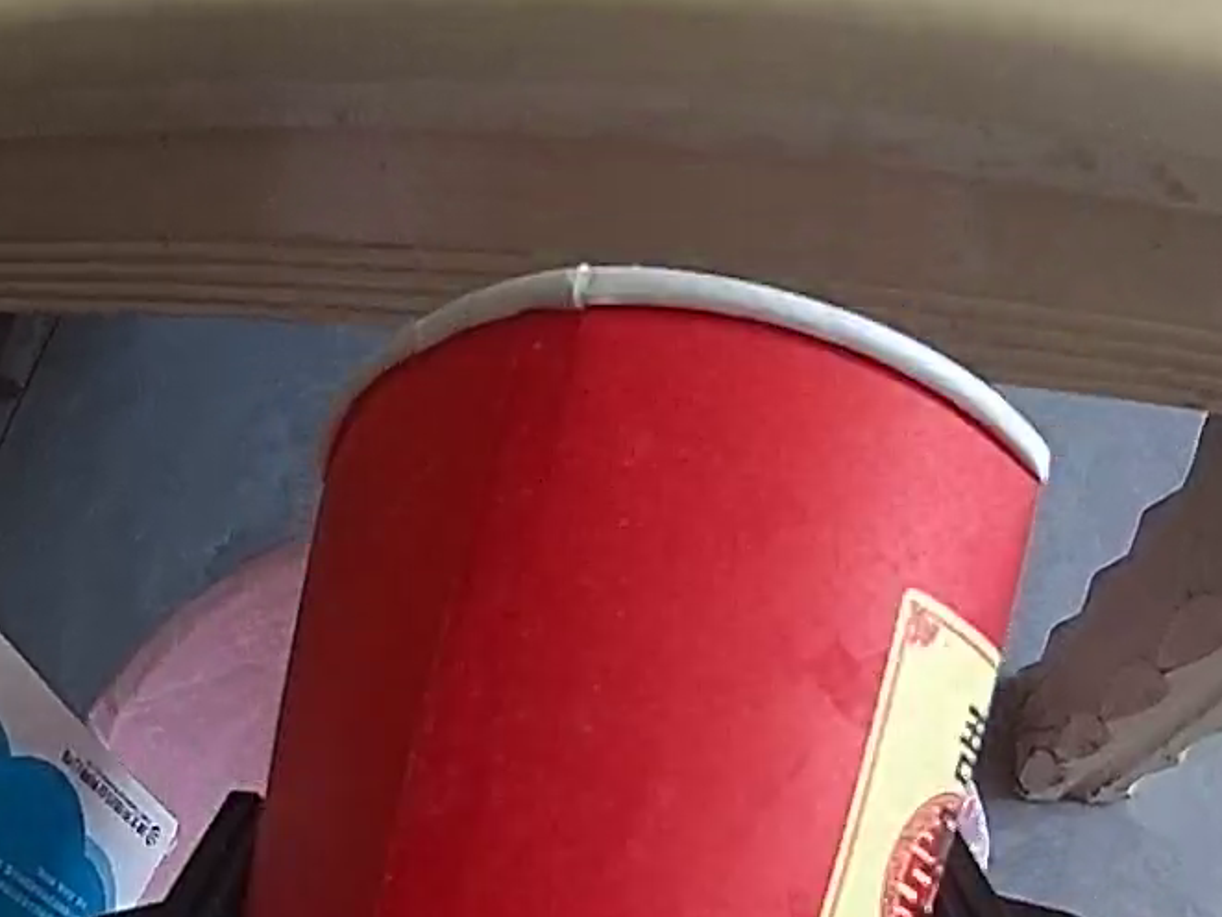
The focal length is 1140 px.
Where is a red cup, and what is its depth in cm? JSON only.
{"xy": [594, 827], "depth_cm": 8.2}
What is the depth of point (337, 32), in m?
0.170
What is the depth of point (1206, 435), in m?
0.341
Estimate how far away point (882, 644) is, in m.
0.089
